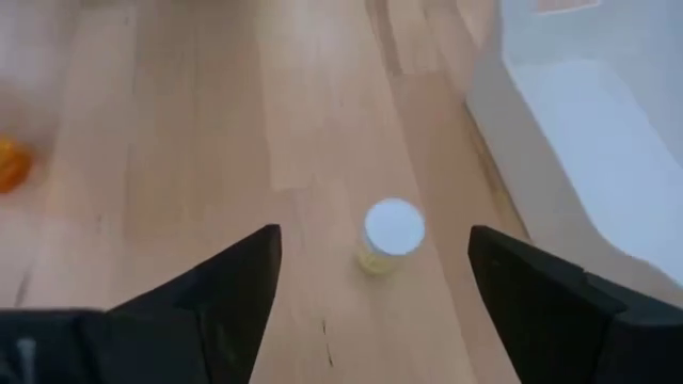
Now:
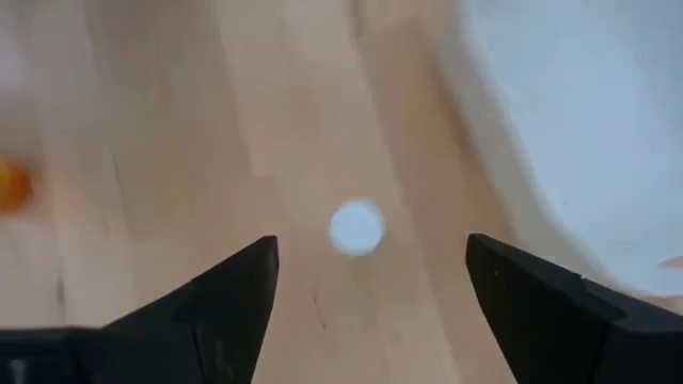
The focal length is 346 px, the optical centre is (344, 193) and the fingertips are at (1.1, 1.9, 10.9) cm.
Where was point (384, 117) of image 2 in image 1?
[413, 148]
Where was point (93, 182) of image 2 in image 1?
[99, 177]
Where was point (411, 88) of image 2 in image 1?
[440, 125]
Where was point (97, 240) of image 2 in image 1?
[86, 236]
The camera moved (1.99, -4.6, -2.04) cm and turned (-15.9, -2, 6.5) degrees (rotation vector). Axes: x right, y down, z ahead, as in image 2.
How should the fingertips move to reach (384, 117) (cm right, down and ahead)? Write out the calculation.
Same point in image 1: (413, 148)
Lens distortion: small
Corrected for the turn = (413, 148) rotated by (15.9, 2, -6.5) degrees = (420, 34)
Disparity in y = 34 - 117 = -83 px
Pixels from centre = 34 - 193 = -159 px
Depth = (focal length * move down - pixels from centre * move ahead) / disparity = (346 * (-4.6) - (-159) * (-2.04)) / (-83) = (-1591.6 - 324.36) / (-83) = -1915.96 / (-83) = 23.1 cm
Right of the camera = (x - centre x) * depth / focal length = (384 - 344) * 23.1 / 346 = 2.7 cm
Down from the camera = (y - centre y) * depth / focal length = (117 - 193) * 23.1 / 346 = -5.1 cm
From the fingertips = (right, down, depth) - fingertips = (2.7, -5.1, 23.1) - (1.1, 1.9, 10.9) = (1.6, -7.0, 12.2) cm
Between the fingers? no
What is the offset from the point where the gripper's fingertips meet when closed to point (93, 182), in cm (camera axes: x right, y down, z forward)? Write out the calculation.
Same point in image 1: (99, 177)
Lens distortion: small
Corrected for the turn = (99, 177) rotated by (15.9, 2, -6.5) degrees = (101, 107)
Disparity in y = 107 - 182 = -75 px
Pixels from centre = 107 - 193 = -86 px
Depth = (focal length * move down - pixels from centre * move ahead) / disparity = (346 * (-4.6) - (-86) * (-2.04)) / (-75) = (-1591.6 - 175.44) / (-75) = -1767.04 / (-75) = 23.6 cm
Right of the camera ≈ -17.4 cm
Down from the camera ≈ -0.7 cm
From the fingertips = (right, down, depth) - fingertips = (-17.4, -0.7, 23.6) - (1.1, 1.9, 10.9) = (-18.5, -2.6, 12.7) cm
Between the fingers? no
